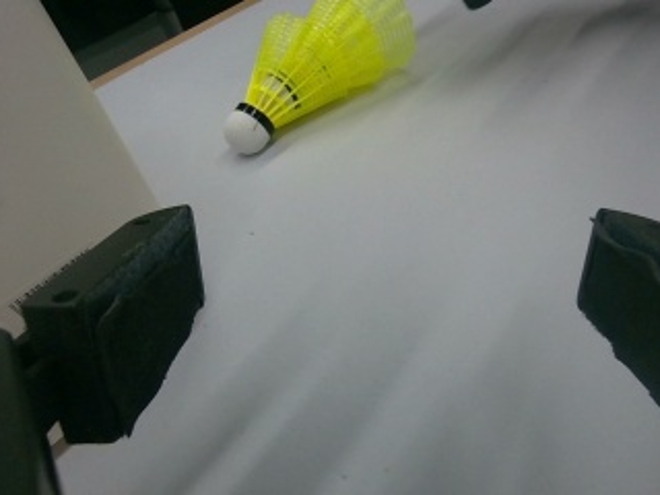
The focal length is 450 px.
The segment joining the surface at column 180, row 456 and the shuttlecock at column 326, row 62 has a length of 0.223 meters.
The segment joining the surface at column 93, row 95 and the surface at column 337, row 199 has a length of 0.117 meters.
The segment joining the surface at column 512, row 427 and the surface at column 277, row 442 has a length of 0.074 meters.
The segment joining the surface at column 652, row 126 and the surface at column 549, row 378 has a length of 0.158 meters.
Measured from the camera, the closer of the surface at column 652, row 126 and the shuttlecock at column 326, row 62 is the surface at column 652, row 126.
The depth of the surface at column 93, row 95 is 0.147 meters.
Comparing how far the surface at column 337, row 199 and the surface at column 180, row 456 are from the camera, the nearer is the surface at column 180, row 456.
